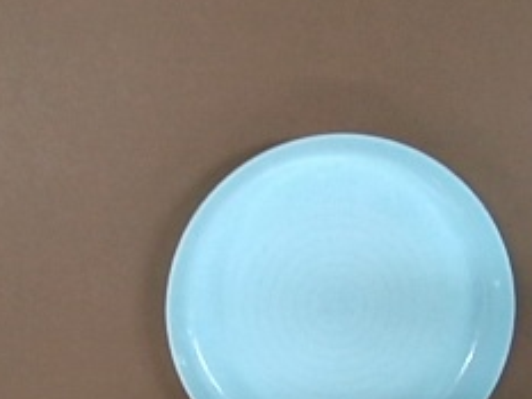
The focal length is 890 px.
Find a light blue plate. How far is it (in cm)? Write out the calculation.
Location: (341, 306)
Edges: (167, 307), (512, 307)
Apparent size = 512 - 167 = 345 px
Actual size ≈ 18.6 cm
Depth = focal length × actual size / apparent size = 890 × 18.6 / 345 = 48.0 cm
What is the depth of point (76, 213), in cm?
48.3
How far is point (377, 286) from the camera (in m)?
0.484
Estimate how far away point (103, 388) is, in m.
0.489
